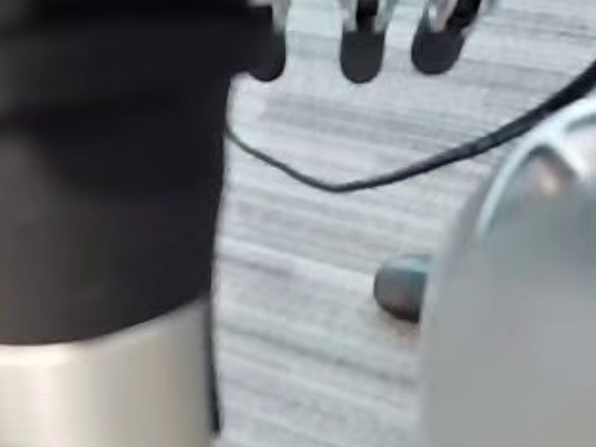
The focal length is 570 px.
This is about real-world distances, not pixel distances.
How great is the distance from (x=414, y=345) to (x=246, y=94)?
0.317 metres

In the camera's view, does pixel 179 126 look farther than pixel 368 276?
No

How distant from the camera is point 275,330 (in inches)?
23.68

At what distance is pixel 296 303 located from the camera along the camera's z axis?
597 mm

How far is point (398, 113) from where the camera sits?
1.915ft

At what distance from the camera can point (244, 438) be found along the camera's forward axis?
60.2 cm

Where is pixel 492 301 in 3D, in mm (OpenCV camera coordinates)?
(44, 18, 132)

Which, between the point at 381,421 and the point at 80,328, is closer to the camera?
the point at 80,328

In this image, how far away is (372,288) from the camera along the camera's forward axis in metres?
0.580

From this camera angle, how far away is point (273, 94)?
0.617 meters

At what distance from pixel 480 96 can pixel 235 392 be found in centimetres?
39.4

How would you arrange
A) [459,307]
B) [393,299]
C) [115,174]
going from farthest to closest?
1. [393,299]
2. [459,307]
3. [115,174]

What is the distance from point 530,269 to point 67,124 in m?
0.097

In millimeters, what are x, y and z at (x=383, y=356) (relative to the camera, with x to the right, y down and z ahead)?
(84, 131, 574)

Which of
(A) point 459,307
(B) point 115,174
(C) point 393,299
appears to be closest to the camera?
(B) point 115,174

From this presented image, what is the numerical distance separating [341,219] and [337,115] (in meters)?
0.110

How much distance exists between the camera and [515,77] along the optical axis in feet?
1.834

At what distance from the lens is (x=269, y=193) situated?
61.2cm

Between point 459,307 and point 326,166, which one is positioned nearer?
point 459,307

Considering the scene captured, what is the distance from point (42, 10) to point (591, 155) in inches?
5.76

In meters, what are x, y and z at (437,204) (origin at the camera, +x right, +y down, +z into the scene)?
(0.137, -0.019, 0.570)

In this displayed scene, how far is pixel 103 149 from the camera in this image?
4.4 centimetres

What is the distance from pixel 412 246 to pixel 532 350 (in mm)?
444
